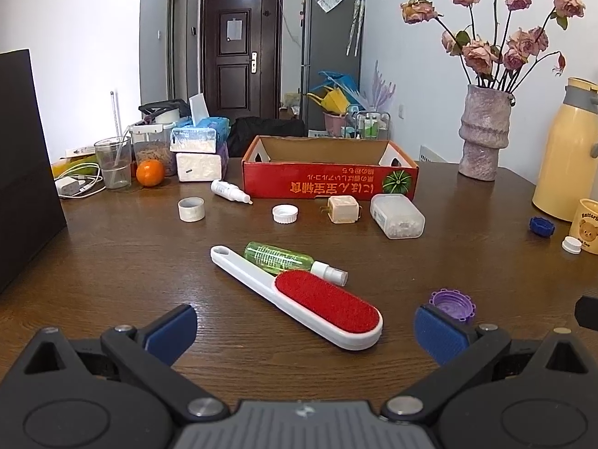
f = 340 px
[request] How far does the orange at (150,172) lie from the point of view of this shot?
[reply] Approximately 67.5 centimeters.
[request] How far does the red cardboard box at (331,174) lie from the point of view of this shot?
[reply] Approximately 62.6 centimeters.
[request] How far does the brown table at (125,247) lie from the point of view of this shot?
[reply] Approximately 47.1 centimeters.
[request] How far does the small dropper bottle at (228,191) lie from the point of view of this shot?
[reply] Approximately 62.4 centimeters.
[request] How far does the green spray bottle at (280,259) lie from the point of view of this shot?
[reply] Approximately 41.5 centimeters.
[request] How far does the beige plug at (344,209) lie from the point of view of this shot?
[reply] Approximately 55.5 centimeters.
